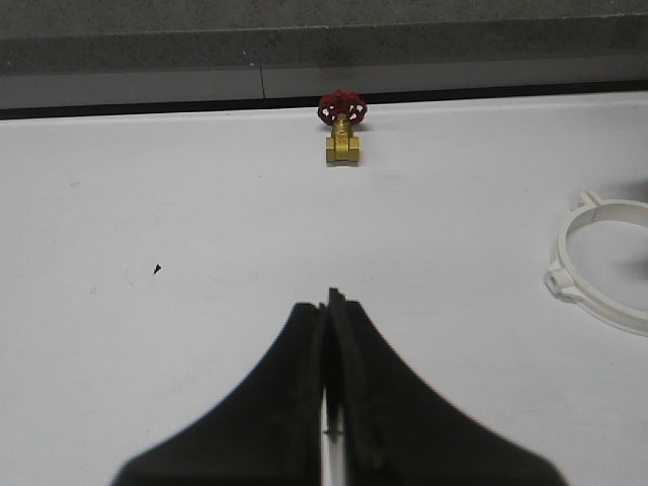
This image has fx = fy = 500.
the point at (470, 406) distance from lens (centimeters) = 33.2
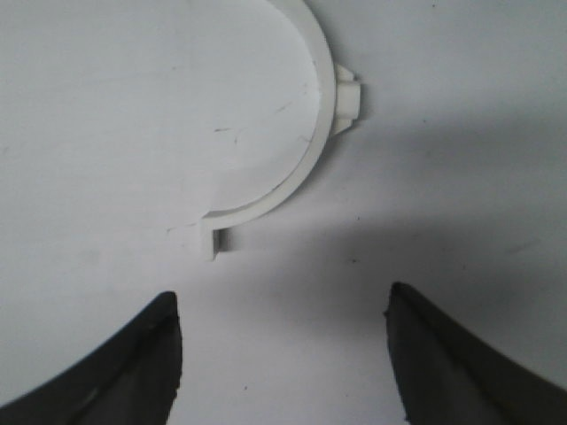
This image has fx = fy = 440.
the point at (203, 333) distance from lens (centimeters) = 23.1
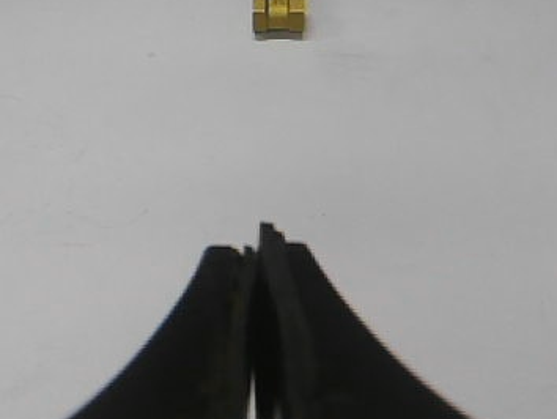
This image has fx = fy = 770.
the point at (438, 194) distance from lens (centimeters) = 41.8
